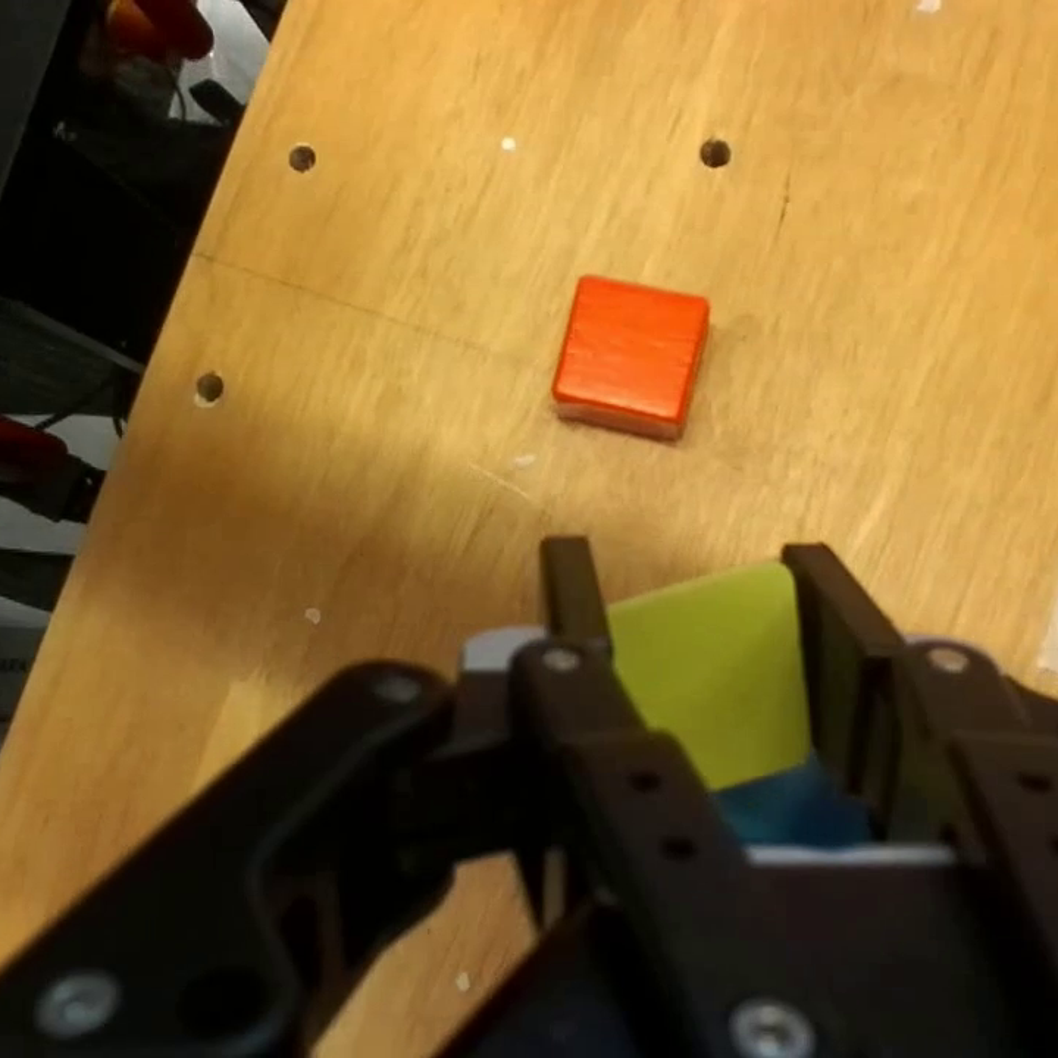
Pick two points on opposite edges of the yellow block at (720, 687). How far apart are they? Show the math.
Physical size ≈ 3.0 cm
Endpoints: (693, 579), (744, 781)
Size in the image = √((744 − 693)² + (781 − 579)²) = 208 px
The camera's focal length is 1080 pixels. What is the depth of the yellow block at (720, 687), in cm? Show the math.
Distance from the camera = focal length × physical size ÷ size in the image = 1080 × 3.0 ÷ 208 = 15.6 cm
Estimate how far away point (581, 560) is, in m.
0.156
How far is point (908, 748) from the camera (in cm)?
11.8
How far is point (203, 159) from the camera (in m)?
1.223
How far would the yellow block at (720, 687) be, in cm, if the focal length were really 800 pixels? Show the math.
Distance from the camera = focal length × physical size ÷ size in the image = 800 × 3.0 ÷ 208 = 11.5 cm
